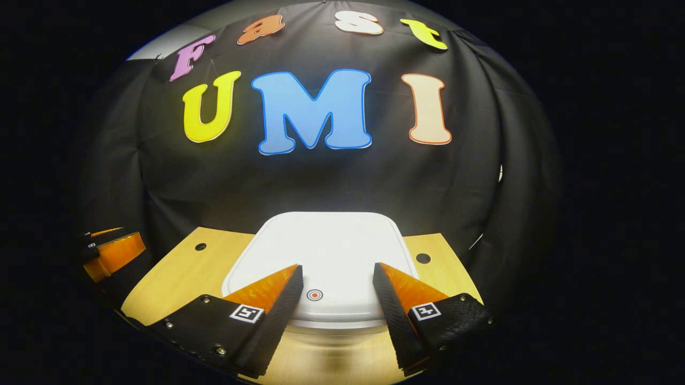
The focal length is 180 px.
- which is nearer, point column 265, row 151 or point column 401, row 307
- Point column 401, row 307.
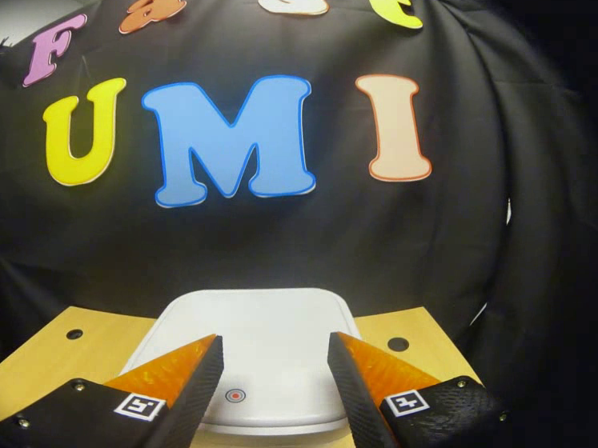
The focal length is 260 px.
- which is nearer, point column 194, row 119 or point column 430, row 159
- Point column 194, row 119.
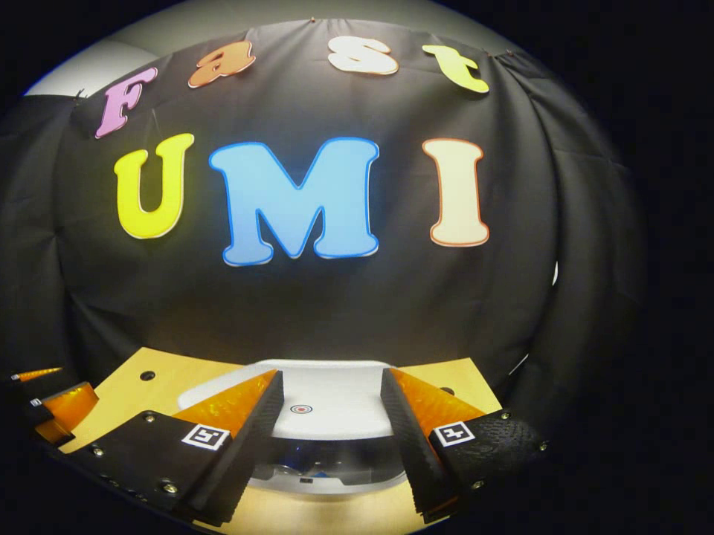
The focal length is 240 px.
- which is nearer, point column 161, row 260 or point column 233, row 354
- Point column 161, row 260.
